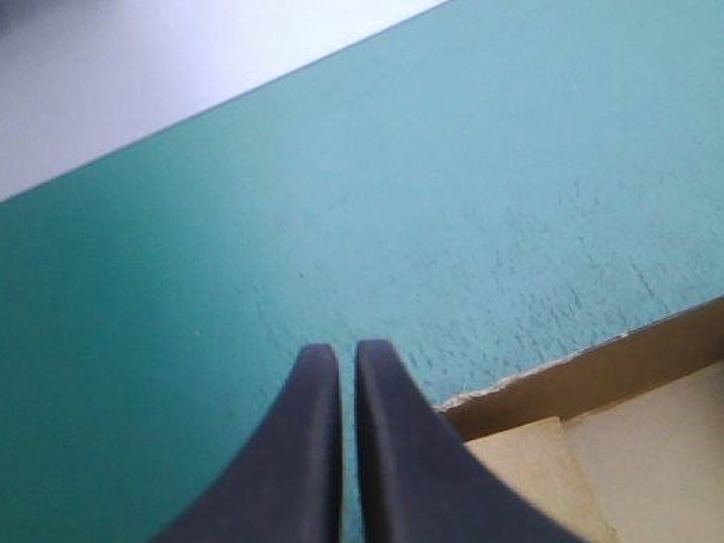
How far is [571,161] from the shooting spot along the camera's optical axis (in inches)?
20.36

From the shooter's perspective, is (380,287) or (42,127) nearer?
(380,287)

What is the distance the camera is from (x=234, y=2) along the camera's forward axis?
4.537 feet

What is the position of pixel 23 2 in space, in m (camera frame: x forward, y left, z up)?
(1.476, 0.746, 0.593)

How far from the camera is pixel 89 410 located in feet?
1.615

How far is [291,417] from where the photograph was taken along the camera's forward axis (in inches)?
3.61

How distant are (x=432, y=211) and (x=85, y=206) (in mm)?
278

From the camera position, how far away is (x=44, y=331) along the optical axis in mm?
517

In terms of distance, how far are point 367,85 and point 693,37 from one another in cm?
25.6

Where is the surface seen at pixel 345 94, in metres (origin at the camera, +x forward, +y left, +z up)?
(0.562, 0.014, 0.145)

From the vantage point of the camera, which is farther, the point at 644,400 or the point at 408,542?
the point at 644,400

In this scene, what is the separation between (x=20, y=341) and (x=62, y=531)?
14.0 cm

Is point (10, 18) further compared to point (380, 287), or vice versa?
point (10, 18)

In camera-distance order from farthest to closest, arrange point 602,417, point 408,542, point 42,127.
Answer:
1. point 42,127
2. point 602,417
3. point 408,542

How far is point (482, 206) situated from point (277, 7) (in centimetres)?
100.5

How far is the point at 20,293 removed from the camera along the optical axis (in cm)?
53.1

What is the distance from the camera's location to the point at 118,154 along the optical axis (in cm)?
56.7

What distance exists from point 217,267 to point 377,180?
138 millimetres

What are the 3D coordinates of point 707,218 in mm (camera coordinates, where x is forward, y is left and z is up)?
(489, -237, 37)

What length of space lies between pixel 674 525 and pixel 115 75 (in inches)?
49.90

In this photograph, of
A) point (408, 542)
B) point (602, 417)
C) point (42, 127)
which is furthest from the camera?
point (42, 127)

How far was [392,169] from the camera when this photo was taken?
532mm

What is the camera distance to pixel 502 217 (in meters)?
0.508
